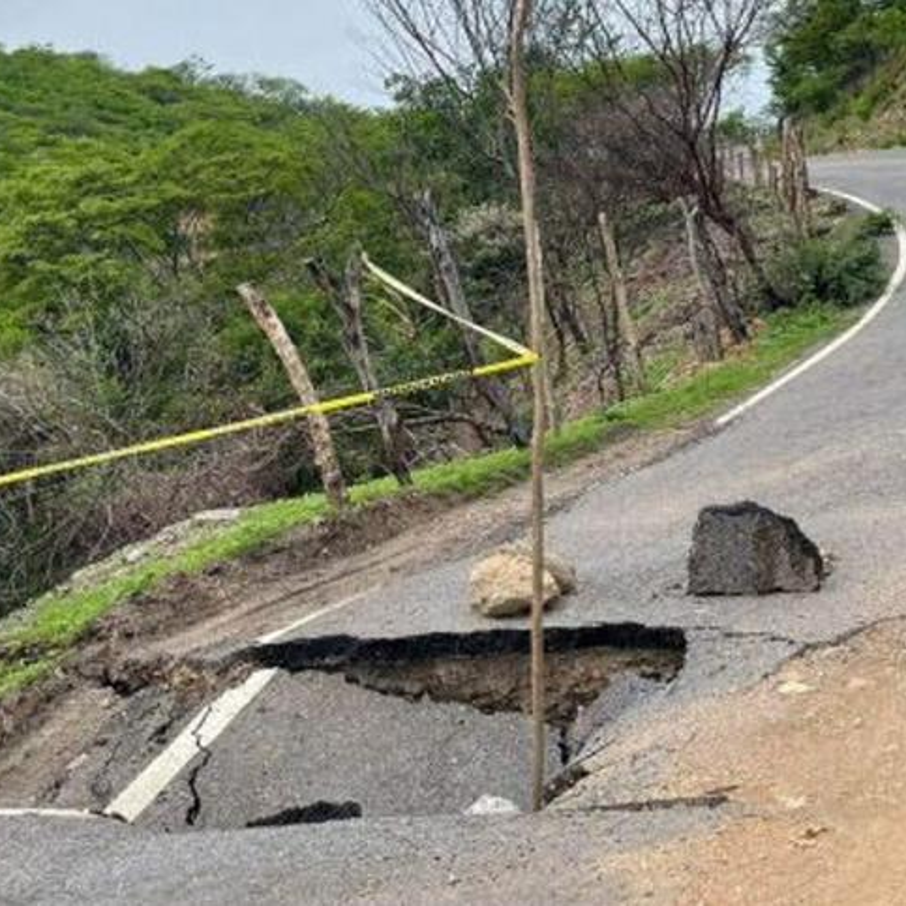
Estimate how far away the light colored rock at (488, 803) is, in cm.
605.5
